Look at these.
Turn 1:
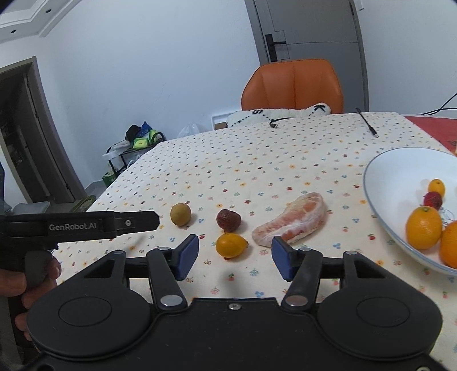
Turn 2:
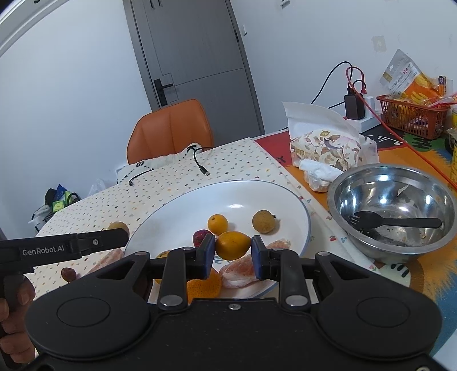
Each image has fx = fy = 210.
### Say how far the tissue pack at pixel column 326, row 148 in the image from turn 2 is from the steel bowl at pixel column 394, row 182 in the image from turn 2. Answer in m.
0.13 meters

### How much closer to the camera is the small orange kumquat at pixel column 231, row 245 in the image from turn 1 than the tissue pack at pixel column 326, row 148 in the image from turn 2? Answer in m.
0.11 meters

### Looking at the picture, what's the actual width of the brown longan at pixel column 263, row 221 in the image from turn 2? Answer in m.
0.03 meters

